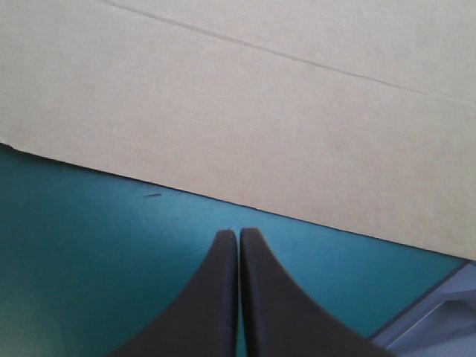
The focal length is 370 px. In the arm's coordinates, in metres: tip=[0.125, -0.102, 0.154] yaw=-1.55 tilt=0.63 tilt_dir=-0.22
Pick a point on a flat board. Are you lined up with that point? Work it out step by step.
Flat board: pixel (245, 112)
Spot straight below the gripper: (212, 256)
Offset right in the picture ≈ 0.021 m
Offset up in the picture ≈ 0.084 m
Picture right, in the arm's axes = (cos(yaw), sin(yaw)) = (cos(-1.55), sin(-1.55)) = (0.021, -1.000)
Picture up, in the arm's axes = (-sin(yaw), cos(yaw)) = (1.000, 0.021)
Move = offset right * picture right + offset up * picture up = 0.021 * (0.021, -1.000) + 0.084 * (1.000, 0.021) = (0.084, -0.019) m
Goal = tip + move = (0.125, -0.102) + (0.084, -0.019) = (0.209, -0.121) m
Length of the move = sqrt(0.084^2 + (-0.019)^2) = 0.086 m
Lined up (within 0.02 m)? 0.086 >= 0.02, so no
